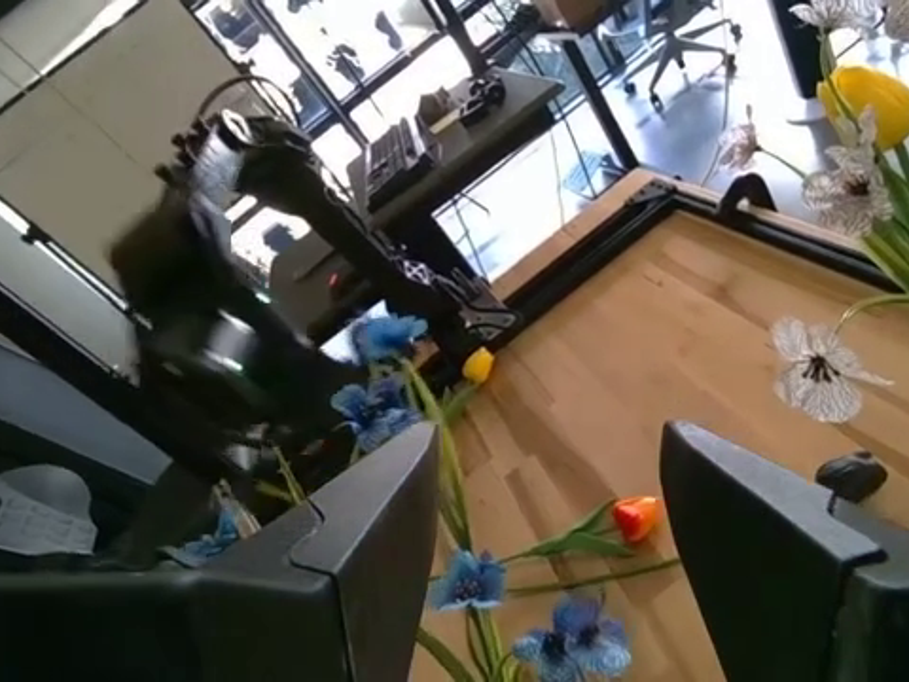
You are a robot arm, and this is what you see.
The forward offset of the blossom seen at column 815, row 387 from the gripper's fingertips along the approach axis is 9 centimetres.
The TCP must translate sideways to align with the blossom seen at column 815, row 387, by 9 centimetres to the right.
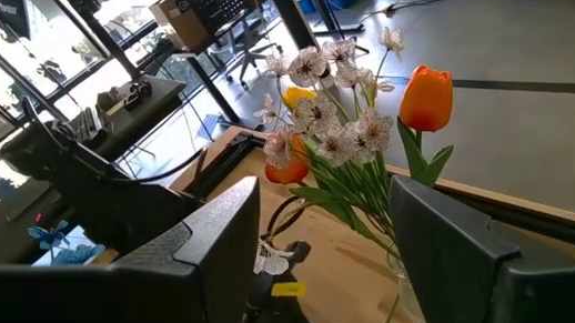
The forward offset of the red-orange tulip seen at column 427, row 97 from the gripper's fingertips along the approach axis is 13 centimetres.
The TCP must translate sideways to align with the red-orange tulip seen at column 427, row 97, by 8 centimetres to the right.
